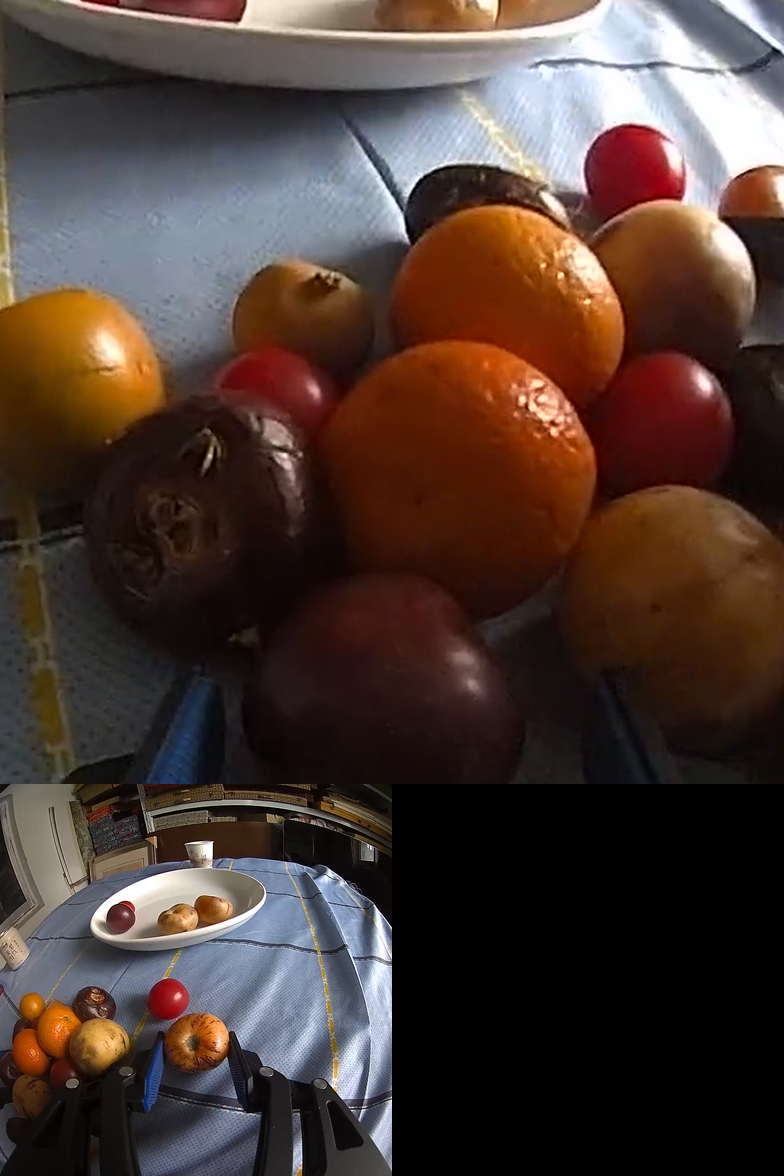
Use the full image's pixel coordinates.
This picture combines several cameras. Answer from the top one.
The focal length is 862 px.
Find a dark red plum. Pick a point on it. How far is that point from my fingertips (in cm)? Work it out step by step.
Where the fingertips would meet: at (398, 703), depth ≈ 13.1 cm
Dark red plum: at (386, 704), depth ≈ 10.5 cm
Ahead = object depth - fingertip depth = 10.5 - 13.1 = -2.6 cm
Right of the fingertips ≈ -0.1 cm
Down from the fingertips ≈ -0.7 cm
Total distance = √(ahead² + right² + down²) = √((-2.6)² + (-0.1)² + (-0.7)²) = 2.7 cm
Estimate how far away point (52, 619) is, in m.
0.14
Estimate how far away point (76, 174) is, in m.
0.21
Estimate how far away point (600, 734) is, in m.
0.10
